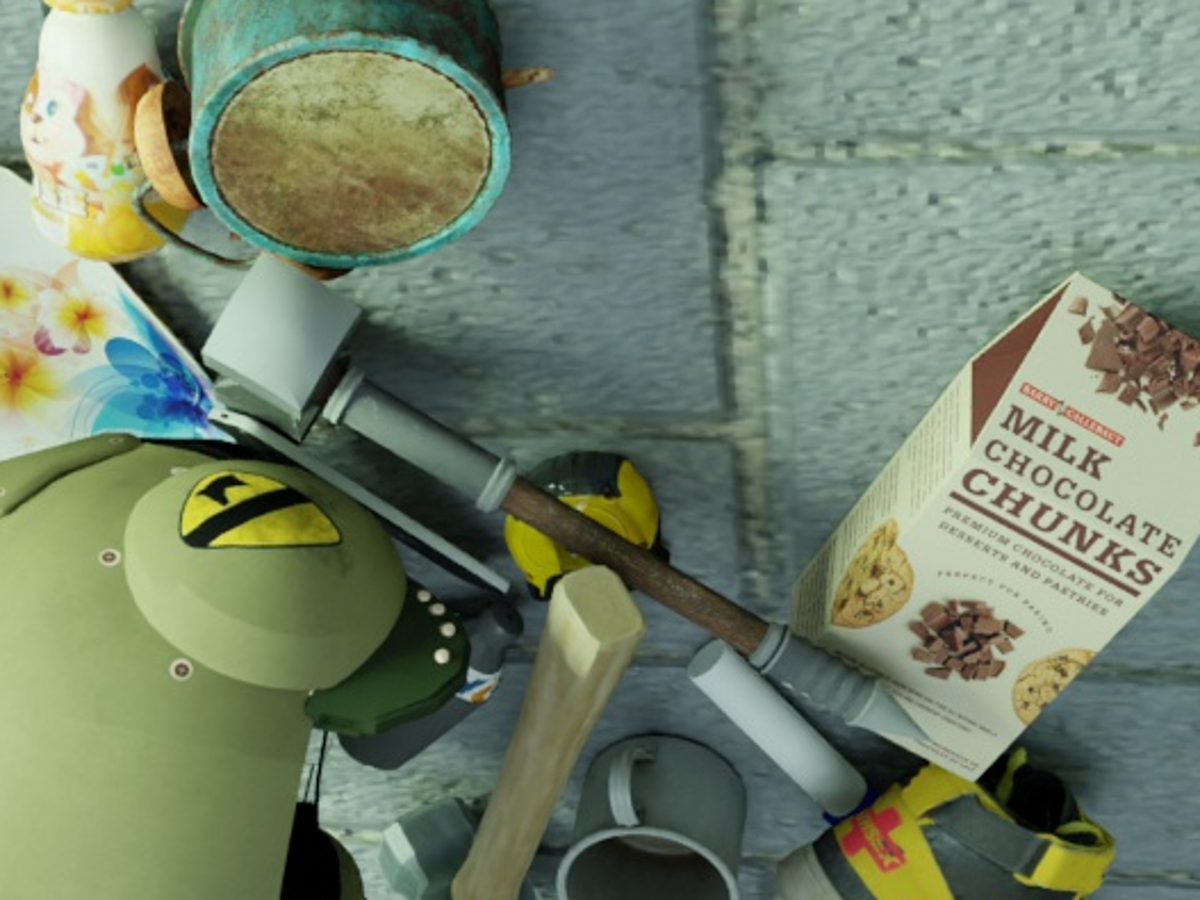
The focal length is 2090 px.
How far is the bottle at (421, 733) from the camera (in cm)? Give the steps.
Edges: (361, 765), (522, 612)
Physical span parallel to the image plane ≈ 10.1 cm
Span in pixels = √((522 − 361)² + (765 − 612)²) = 222 px
Distance = focal length × physical span ÷ span in pixels = 2090 × 10.1 ÷ 222 = 95.1 cm
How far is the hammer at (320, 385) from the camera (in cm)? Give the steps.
Edges: (250, 269), (927, 753)
Physical span parallel to the image plane ≈ 32.7 cm
Span in pixels = √((927 − 250)² + (753 − 269)²) = 832 px
Distance = focal length × physical span ÷ span in pixels = 2090 × 32.7 ÷ 832 = 82.1 cm
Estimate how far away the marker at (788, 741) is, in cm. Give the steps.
Edges: (698, 650), (857, 809)
Physical span parallel to the image plane ≈ 10.4 cm
Span in pixels = √((857 − 698)² + (809 − 650)²) = 225 px
Distance = focal length × physical span ÷ span in pixels = 2090 × 10.4 ÷ 225 = 96.6 cm
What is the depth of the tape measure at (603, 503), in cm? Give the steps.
Edges: (505, 543), (655, 494)
Physical span parallel to the image plane ≈ 6.8 cm
Span in pixels = √((655 − 505)² + (543 − 494)²) = 158 px
Distance = focal length × physical span ÷ span in pixels = 2090 × 6.8 ÷ 158 = 89.9 cm
